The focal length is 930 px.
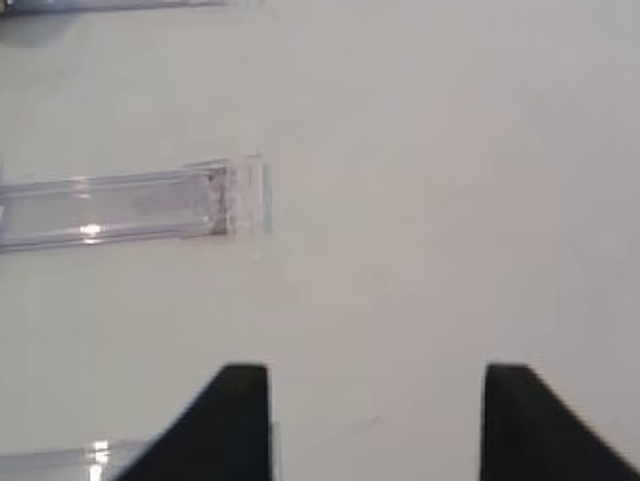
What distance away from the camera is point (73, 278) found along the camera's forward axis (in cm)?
34.2

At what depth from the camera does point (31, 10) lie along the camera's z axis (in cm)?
42.9

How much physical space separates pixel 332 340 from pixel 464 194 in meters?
0.084

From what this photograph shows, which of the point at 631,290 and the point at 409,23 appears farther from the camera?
the point at 409,23

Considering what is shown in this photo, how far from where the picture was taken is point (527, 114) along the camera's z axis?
0.392m

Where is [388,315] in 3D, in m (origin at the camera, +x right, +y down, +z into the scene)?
(0.024, 0.027, 0.331)

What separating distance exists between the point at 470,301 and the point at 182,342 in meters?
0.102

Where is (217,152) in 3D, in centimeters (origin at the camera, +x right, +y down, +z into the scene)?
(-4.1, -3.6, 38.0)

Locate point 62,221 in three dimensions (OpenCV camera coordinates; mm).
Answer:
(-96, -7, 358)

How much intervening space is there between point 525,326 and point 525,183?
68 mm

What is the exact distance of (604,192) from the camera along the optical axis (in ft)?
1.197

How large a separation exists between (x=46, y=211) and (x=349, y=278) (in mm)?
118

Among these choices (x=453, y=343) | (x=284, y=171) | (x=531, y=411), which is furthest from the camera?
(x=284, y=171)

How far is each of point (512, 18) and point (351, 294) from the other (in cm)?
17.3

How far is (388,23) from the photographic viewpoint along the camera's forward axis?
0.428 metres

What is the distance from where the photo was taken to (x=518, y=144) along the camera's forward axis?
0.381m

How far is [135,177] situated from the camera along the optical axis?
371 mm

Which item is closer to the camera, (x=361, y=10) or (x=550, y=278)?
(x=550, y=278)

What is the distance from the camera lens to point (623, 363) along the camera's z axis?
31.9cm

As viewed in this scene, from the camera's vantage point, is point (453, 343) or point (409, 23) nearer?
point (453, 343)

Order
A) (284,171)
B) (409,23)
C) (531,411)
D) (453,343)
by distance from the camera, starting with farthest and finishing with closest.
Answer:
1. (409,23)
2. (284,171)
3. (453,343)
4. (531,411)

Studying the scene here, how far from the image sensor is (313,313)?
33.2 centimetres
